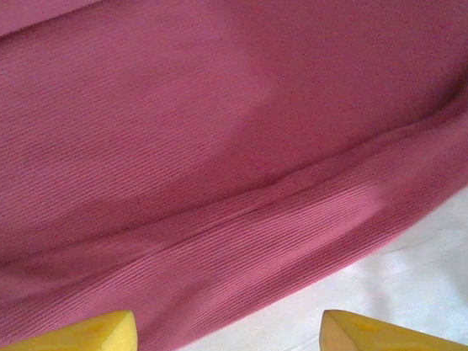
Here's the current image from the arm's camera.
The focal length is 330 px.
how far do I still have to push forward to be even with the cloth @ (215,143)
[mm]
86
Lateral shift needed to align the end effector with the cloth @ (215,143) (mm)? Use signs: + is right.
-6
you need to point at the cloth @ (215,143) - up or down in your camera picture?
up
